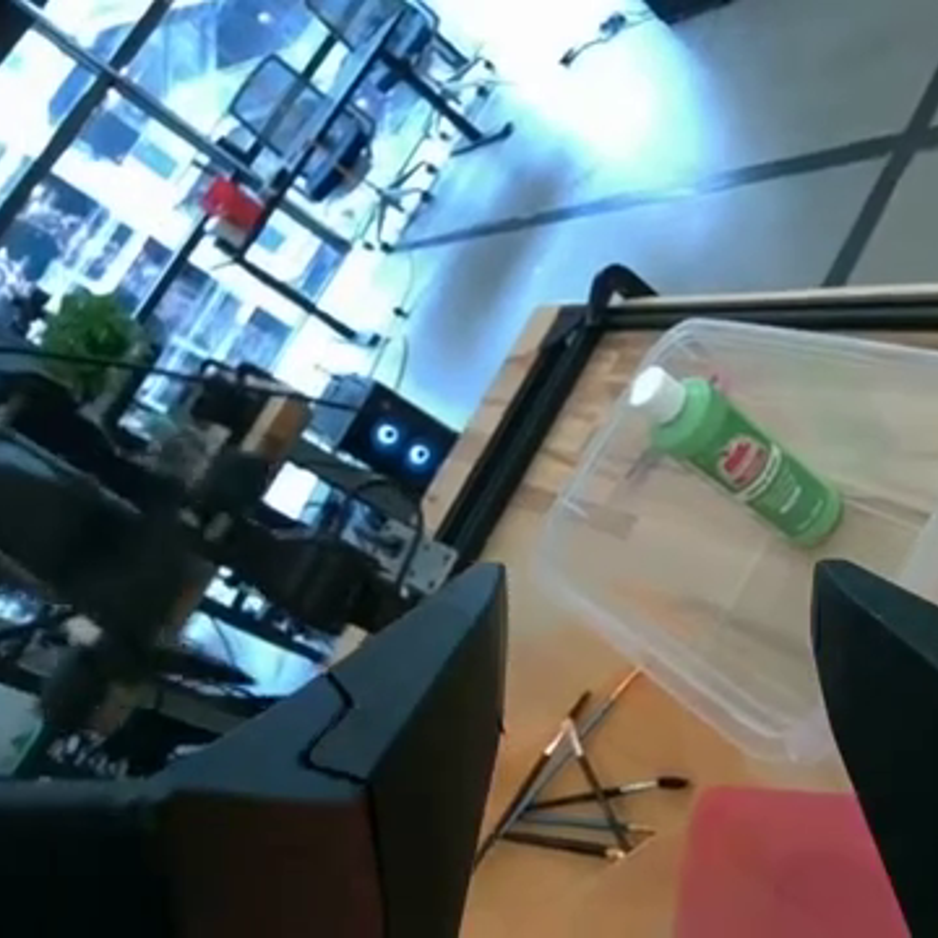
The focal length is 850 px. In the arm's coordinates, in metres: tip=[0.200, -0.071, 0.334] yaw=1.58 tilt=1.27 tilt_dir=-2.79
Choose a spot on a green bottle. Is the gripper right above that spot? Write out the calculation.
Green bottle: at (746, 470)
Going straight down, the gripper lands: right of the image
Error right in the image ~ -0.150 m
Error up in the image ~ 0.288 m
Image right, in the arm's axes = (cos(yaw), sin(yaw)) = (cos(1.58), sin(1.58)) = (-0.009, 1.000)
Image up, in the arm's axes = (-sin(yaw), cos(yaw)) = (-1.000, -0.009)
Move = error right * image right + error up * image up = -0.150 * (-0.009, 1.000) + 0.288 * (-1.000, -0.009) = (-0.287, -0.153) m
New position = tip + move = (0.200, -0.071) + (-0.287, -0.153) = (-0.087, -0.224) m
Length of the move = sqrt((-0.287)**2 + (-0.153)**2) = 0.325 m
Lined up (within 0.02 m)? 0.325 >= 0.02, so no
